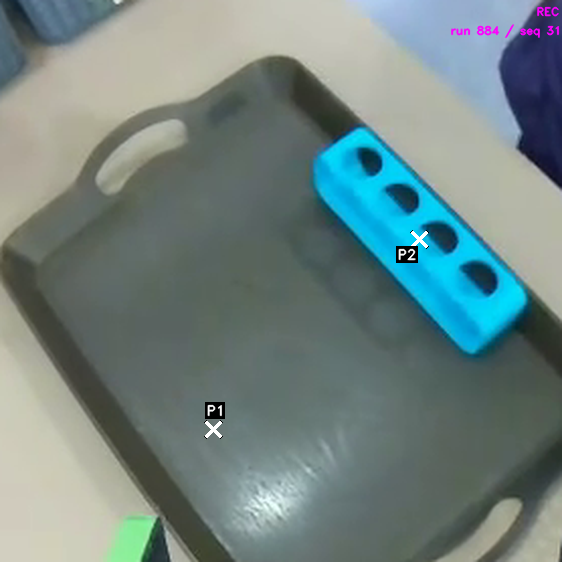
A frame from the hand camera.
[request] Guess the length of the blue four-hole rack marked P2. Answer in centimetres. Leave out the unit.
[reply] 17
